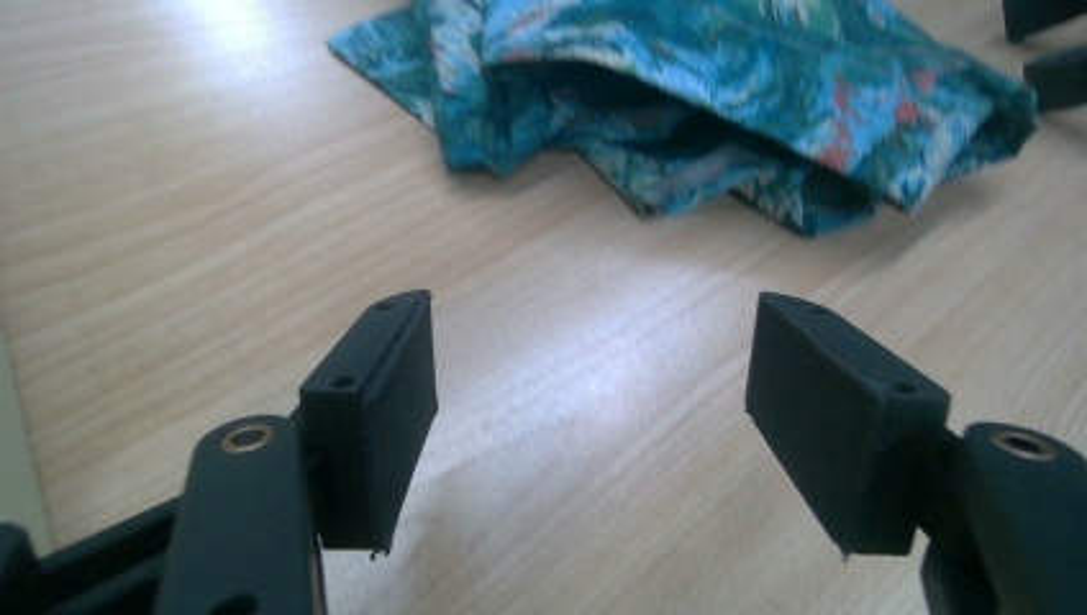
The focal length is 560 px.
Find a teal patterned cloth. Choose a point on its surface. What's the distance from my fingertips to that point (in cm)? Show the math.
Where the fingertips would meet: pixel (593, 339), depth ≈ 11.2 cm
Teal patterned cloth: pixel (790, 103), depth ≈ 15.9 cm
Forward = object depth - fingertip depth = 15.9 - 11.2 = 4.7 cm
Right of the fingertips ≈ 6.1 cm
Down from the fingertips ≈ -6.5 cm
Total distance = √(forward² + right² + down²) = √(4.7² + 6.1² + (-6.5)²) = 10.1 cm
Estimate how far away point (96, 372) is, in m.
0.14
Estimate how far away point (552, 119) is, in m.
0.18
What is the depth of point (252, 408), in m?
0.13
